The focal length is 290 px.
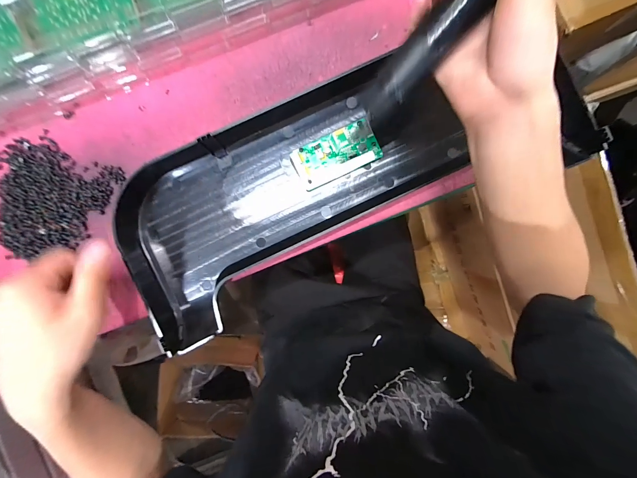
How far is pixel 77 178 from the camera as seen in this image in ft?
1.065

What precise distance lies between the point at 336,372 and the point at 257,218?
0.221m

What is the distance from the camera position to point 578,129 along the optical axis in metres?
0.306

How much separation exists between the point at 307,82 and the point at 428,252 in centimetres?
70.2

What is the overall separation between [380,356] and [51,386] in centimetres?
33.7

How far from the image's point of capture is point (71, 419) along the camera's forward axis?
9.20 inches

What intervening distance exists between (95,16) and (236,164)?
0.194 m

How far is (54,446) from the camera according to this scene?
9.38 inches

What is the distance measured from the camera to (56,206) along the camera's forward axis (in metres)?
0.320

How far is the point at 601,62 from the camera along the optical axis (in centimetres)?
107.2

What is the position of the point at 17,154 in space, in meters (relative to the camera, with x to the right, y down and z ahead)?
(-0.334, -0.094, 0.322)

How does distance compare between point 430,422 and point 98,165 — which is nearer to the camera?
point 430,422

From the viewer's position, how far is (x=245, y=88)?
0.334m

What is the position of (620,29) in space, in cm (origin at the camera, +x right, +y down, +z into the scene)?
(93.8, -65.0, 90.0)

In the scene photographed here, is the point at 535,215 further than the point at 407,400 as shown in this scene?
No

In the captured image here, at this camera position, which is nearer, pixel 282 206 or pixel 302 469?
pixel 302 469

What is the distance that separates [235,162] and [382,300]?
0.346 metres

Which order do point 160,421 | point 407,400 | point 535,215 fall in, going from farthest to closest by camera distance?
point 160,421 > point 407,400 > point 535,215

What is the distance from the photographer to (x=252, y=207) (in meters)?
0.332

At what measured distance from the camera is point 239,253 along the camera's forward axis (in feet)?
1.080

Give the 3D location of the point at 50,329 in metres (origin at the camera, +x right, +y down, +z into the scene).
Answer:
(-0.201, 0.068, 0.217)

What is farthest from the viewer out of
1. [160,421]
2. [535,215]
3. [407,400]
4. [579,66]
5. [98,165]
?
[579,66]

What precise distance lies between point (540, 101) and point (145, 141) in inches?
14.58
